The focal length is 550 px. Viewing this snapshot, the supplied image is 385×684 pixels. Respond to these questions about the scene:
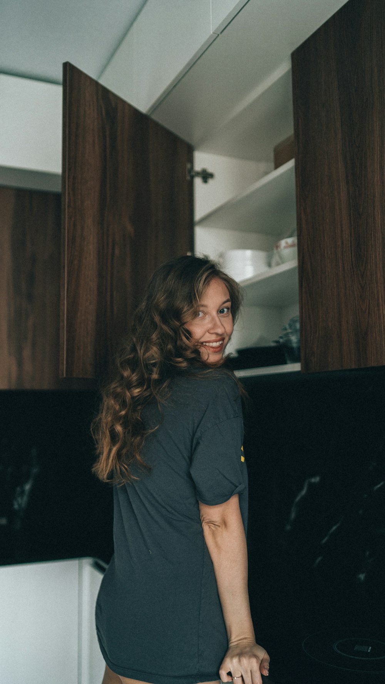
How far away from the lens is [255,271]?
62.6 inches

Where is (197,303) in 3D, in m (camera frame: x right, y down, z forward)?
(0.01, -0.08, 1.14)

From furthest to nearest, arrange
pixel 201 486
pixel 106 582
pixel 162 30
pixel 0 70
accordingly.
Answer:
pixel 0 70 > pixel 162 30 > pixel 106 582 > pixel 201 486

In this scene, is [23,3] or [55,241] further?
[55,241]

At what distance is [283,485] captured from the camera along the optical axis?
161 cm

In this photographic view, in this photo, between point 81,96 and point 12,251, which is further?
point 12,251

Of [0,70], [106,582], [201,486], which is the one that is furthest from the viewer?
[0,70]

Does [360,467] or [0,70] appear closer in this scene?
[360,467]

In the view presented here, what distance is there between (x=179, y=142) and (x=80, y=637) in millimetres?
1819

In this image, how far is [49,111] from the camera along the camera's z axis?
1.94 meters

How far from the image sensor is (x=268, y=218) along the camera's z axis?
1733mm

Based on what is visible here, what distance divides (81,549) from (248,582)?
96 centimetres

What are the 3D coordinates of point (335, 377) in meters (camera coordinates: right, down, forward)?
(0.38, 0.09, 1.46)

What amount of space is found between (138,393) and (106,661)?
20.6 inches

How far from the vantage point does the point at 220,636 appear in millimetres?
950

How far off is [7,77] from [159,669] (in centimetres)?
184

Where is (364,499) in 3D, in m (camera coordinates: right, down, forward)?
(0.42, 0.38, 1.35)

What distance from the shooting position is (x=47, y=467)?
2.25 m

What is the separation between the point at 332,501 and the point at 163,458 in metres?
0.63

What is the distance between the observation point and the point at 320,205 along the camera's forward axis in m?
1.14

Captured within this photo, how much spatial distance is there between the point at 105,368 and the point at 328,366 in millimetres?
599

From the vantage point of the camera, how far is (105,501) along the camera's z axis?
226cm

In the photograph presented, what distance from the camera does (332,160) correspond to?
1104 mm
